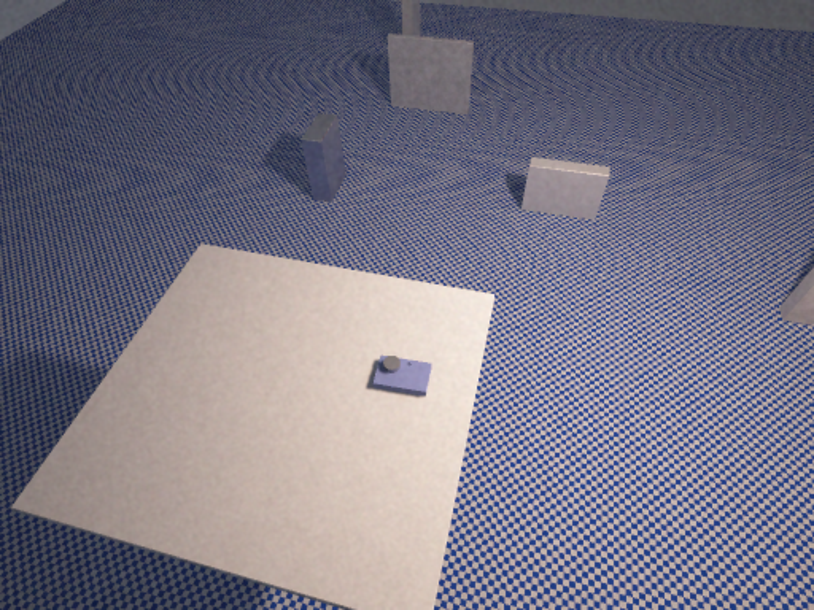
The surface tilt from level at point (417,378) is 0°.
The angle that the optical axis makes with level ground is 51°.
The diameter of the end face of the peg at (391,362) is 4 centimetres.
